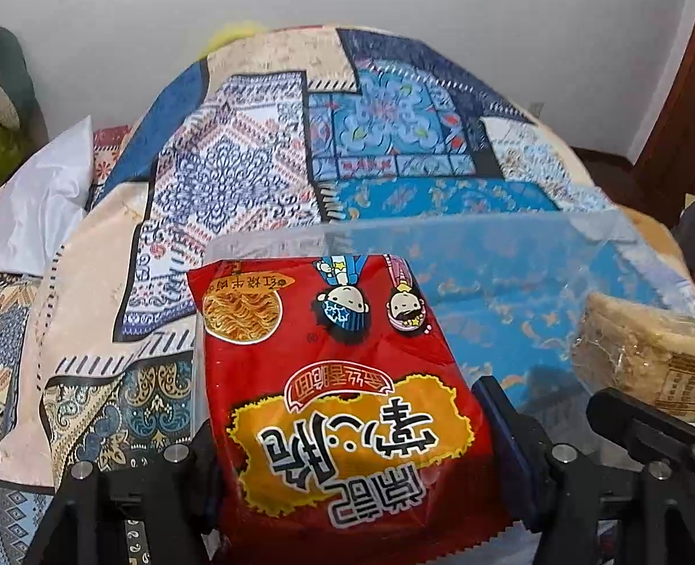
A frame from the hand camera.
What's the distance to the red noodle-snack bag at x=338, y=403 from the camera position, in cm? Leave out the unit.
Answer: 8.4
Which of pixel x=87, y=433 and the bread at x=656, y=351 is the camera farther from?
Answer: pixel x=87, y=433
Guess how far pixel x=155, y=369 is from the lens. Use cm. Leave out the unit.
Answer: 19.1
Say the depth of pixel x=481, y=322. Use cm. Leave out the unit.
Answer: 21.4
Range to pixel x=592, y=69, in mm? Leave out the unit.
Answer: 1145
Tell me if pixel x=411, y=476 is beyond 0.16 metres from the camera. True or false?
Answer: false
